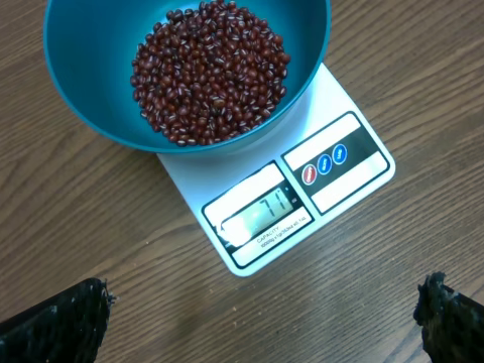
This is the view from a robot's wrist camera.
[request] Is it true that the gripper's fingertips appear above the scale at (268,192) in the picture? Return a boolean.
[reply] false
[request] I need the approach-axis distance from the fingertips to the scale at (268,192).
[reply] 15.0 centimeters
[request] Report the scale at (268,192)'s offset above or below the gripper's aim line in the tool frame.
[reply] 4.4 centimeters down
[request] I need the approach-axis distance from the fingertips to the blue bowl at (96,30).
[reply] 17.2 centimeters
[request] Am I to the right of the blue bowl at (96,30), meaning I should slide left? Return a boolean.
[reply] true
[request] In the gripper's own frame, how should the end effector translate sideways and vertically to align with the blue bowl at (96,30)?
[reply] 11.7 centimeters left and 6.8 centimeters up
